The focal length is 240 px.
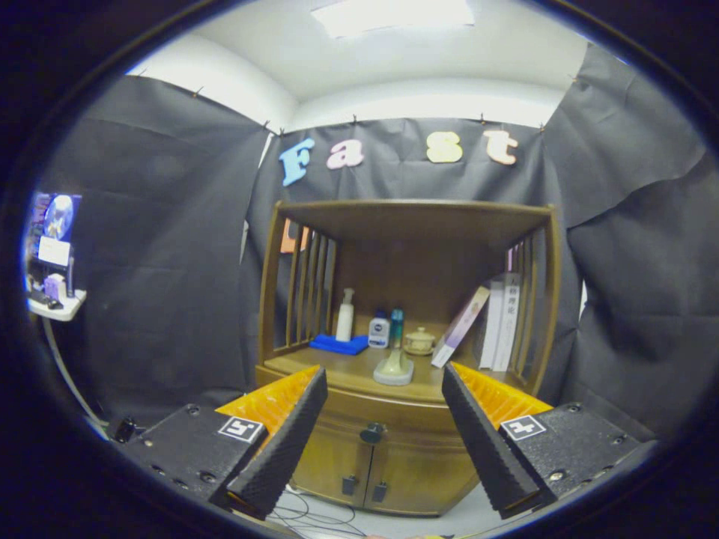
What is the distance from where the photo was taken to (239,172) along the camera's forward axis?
1.233m

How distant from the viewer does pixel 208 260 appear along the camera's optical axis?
108.0cm

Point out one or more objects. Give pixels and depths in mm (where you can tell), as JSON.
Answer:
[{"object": "lidded ceramic pot", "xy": [418, 340], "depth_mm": 615}, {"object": "dark round knob", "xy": [373, 432], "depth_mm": 337}, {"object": "blue cloth", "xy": [338, 344], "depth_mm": 625}, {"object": "countertop", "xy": [308, 362]}, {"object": "wooden cabinet", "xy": [418, 224], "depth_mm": 513}, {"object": "white pump bottle", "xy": [344, 316], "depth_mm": 727}]

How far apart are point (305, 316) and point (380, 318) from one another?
22.1cm

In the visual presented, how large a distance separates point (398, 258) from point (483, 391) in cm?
65.9

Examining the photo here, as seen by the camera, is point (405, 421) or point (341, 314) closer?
point (405, 421)

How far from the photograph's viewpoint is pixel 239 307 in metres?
1.256

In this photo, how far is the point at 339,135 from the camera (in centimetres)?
137.9

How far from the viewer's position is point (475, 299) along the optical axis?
1.640 feet

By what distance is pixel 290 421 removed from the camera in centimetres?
7.9

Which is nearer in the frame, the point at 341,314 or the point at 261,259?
the point at 341,314

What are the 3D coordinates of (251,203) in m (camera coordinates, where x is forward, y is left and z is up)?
(1.315, 0.670, 0.459)

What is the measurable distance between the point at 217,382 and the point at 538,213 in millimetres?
1514

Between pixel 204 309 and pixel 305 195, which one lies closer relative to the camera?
pixel 204 309

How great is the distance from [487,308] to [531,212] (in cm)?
27.8

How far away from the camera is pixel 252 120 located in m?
1.265

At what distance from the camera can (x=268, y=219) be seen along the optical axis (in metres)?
1.294

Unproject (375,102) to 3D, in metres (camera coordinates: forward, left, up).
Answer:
(1.518, -0.077, 1.593)
